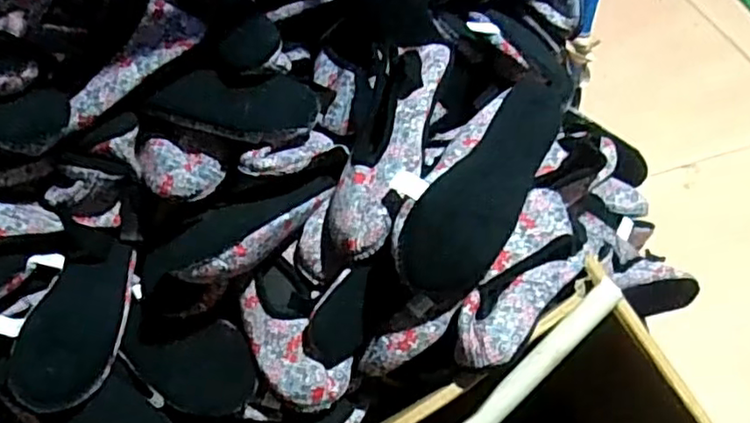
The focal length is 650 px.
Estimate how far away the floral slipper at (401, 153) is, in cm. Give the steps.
Edge pixels: (446, 46), (344, 251)
Actual span across the view ≈ 23.5 cm
Apparent span = sqrt((446 - 344)^2 + (251 - 46)^2) = 229 px
Distance = focal length * actual span / apparent span = 650 * 23.5 / 229 = 66.7 cm
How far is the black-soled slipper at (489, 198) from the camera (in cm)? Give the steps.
Edge pixels: (551, 84), (418, 288)
Actual span across the view ≈ 23.5 cm
Apparent span = sqrt((551 - 418)^2 + (288 - 84)^2) = 244 px
Distance = focal length * actual span / apparent span = 650 * 23.5 / 244 = 62.6 cm
